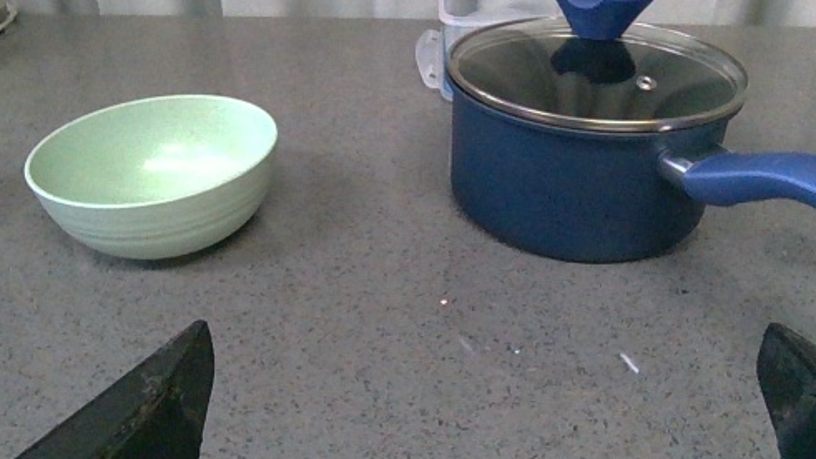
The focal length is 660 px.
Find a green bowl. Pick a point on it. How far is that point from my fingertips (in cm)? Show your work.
Where the fingertips would meet: at (471, 339), depth ~ 10.0 cm
Green bowl: at (150, 178), depth ~ 42.2 cm
Ahead = object depth - fingertip depth = 42.2 - 10.0 = 32.2 cm
Right of the fingertips ~ -18.0 cm
Down from the fingertips ~ -3.0 cm
Total distance = sqrt(ahead**2 + right**2 + down**2) = sqrt(32.2**2 + (-18.0)**2 + (-3.0)**2) = 37.0 cm
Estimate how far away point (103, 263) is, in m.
0.367
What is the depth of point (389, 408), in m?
0.282
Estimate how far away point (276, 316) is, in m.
0.331
